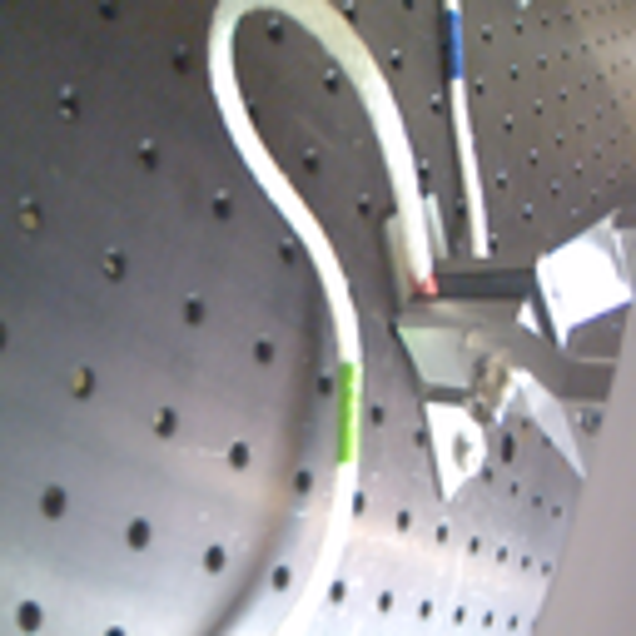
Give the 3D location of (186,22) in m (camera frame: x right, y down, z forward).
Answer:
(-0.038, -0.066, 0.144)

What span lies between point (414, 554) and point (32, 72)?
178 mm

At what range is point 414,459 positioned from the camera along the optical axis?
195 millimetres

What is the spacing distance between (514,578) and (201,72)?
0.220 metres

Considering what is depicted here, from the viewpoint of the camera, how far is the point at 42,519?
0.119 metres

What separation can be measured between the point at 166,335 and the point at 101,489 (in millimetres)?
36

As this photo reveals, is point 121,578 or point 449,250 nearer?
point 121,578

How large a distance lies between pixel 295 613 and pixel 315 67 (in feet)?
0.443

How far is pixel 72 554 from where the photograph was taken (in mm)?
123

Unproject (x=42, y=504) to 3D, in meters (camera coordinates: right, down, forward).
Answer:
(-0.069, 0.035, 0.120)

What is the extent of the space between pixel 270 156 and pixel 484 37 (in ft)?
0.456

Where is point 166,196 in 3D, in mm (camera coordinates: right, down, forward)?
(-41, -26, 141)

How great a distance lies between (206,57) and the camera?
148mm

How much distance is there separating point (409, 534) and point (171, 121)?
13.9 cm

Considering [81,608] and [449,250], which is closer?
[81,608]

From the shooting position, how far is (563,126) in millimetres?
275

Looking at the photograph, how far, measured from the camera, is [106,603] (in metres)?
0.128

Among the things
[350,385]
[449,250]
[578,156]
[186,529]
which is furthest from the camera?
[578,156]

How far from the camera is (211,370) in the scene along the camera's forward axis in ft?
0.485

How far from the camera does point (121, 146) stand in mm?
133

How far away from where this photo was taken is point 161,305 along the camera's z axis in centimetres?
14.0

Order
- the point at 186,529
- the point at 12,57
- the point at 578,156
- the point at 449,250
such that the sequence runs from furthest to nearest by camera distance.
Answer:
the point at 578,156 → the point at 449,250 → the point at 186,529 → the point at 12,57

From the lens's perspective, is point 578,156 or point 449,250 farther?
point 578,156
